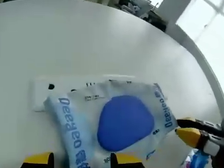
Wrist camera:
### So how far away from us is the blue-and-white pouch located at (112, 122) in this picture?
13.9 cm

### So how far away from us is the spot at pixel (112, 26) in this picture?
32.9 cm

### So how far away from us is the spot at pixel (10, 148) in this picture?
8.1 cm

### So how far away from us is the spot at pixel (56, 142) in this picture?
11.5 cm

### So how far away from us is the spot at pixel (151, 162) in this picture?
14.9 cm

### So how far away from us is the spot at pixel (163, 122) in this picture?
18.0 cm

